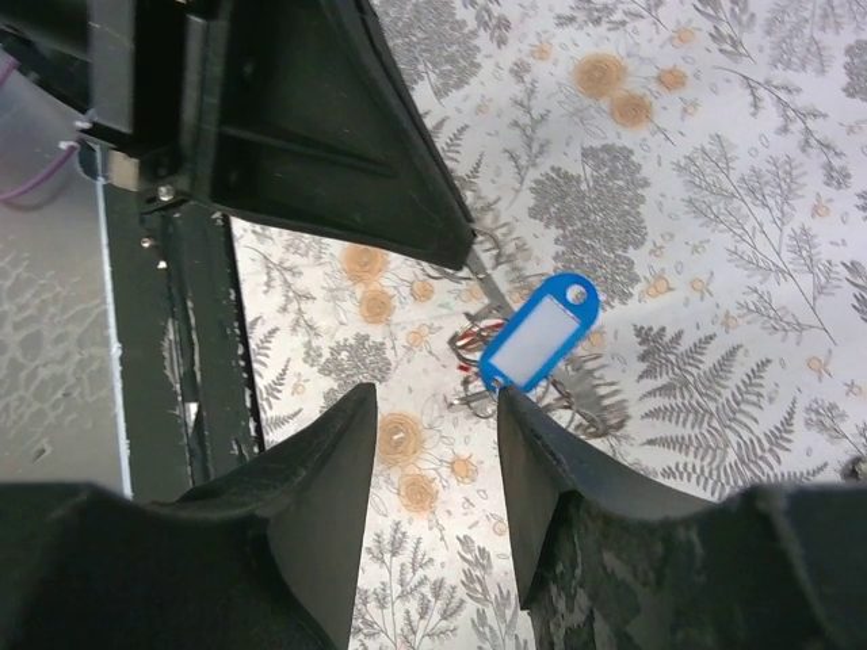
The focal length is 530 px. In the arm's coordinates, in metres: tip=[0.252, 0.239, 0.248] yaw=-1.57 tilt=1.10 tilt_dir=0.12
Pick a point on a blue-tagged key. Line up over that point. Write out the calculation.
Blue-tagged key: pixel (561, 310)
Going straight down, the gripper lands at: (517, 428)
Offset right in the image ≈ 0.036 m
Offset up in the image ≈ 0.030 m
Image right, in the arm's axes = (cos(yaw), sin(yaw)) = (cos(-1.57), sin(-1.57)) = (0.001, -1.000)
Image up, in the arm's axes = (-sin(yaw), cos(yaw)) = (1.000, 0.001)
Move = offset right × image right + offset up × image up = 0.036 × (0.001, -1.000) + 0.030 × (1.000, 0.001) = (0.030, -0.036) m
Target = tip + move = (0.252, 0.239) + (0.030, -0.036) = (0.282, 0.203) m
Distance to move = √(0.030² + (-0.036)²) = 0.047 m
Lined up to begin with (within 0.02 m)? 0.047 ≥ 0.02, so no
